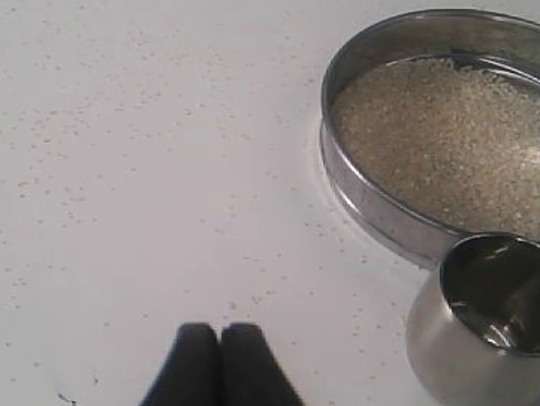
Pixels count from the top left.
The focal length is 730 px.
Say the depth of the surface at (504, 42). By my estimate, the surface at (504, 42) is 55.5 cm from the camera.
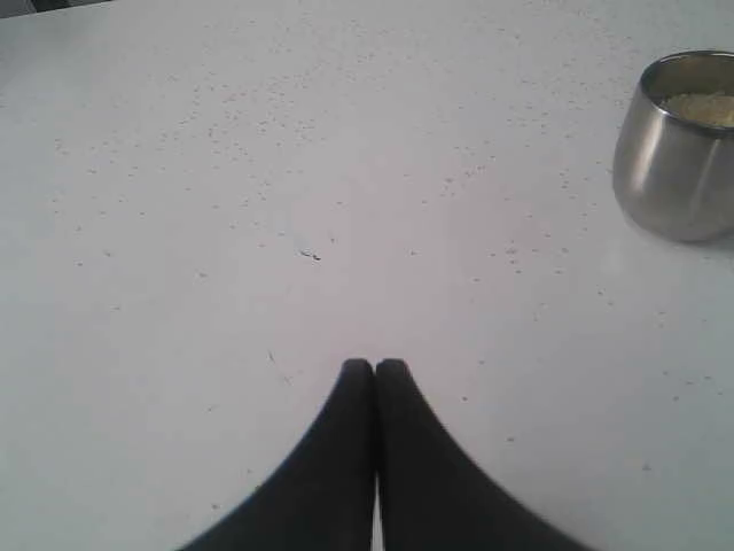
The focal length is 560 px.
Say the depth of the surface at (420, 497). By my estimate, the surface at (420, 497) is 7.0 cm from the camera.
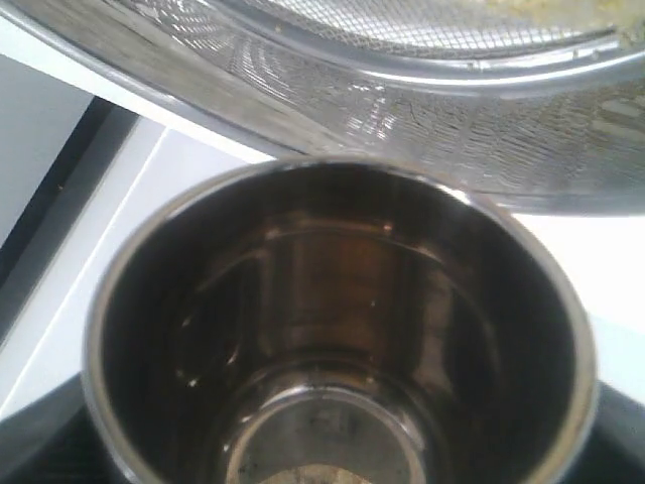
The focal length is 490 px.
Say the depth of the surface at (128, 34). By my estimate, the surface at (128, 34) is 15.6 cm from the camera.
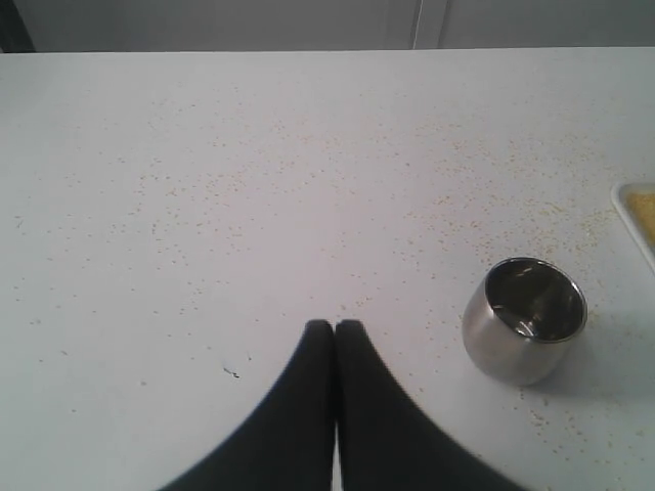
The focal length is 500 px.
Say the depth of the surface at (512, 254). By my estimate, the surface at (512, 254) is 45.4 cm from the camera.
